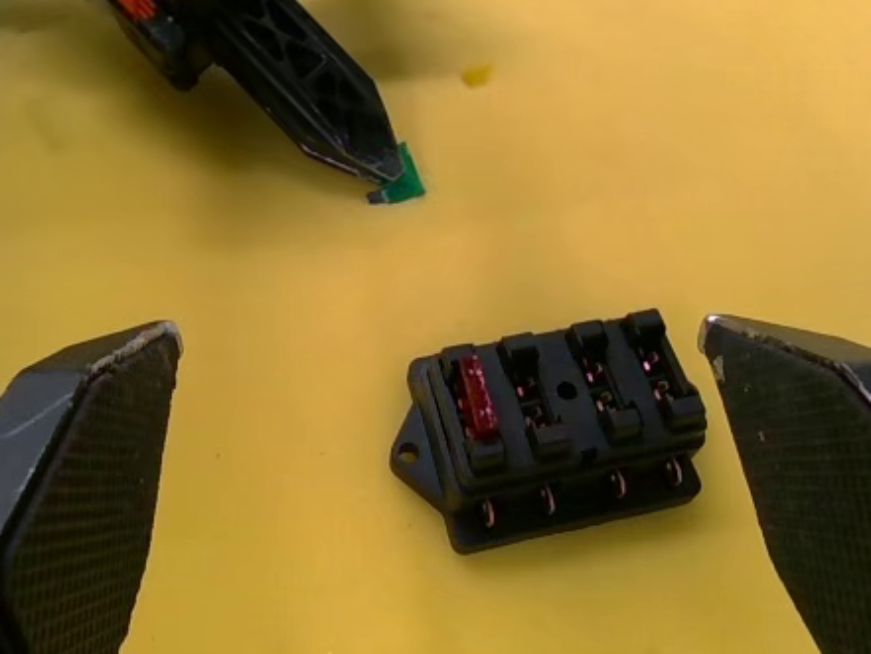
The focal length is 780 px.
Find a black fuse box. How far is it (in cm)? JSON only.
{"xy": [548, 433], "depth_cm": 17.0}
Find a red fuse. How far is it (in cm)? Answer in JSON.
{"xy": [478, 406], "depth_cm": 17.1}
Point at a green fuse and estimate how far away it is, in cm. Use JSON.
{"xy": [407, 186], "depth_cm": 25.0}
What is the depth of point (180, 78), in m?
0.261
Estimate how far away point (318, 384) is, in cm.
21.3
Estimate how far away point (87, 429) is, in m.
0.073
